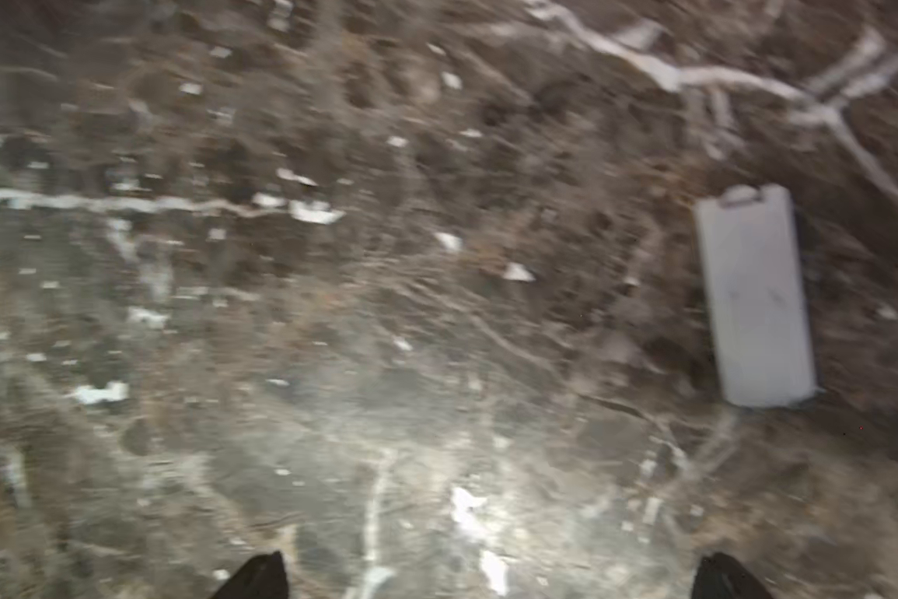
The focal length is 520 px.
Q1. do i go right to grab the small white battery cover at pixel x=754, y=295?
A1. Yes.

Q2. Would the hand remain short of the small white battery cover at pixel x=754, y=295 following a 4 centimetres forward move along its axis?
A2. Yes.

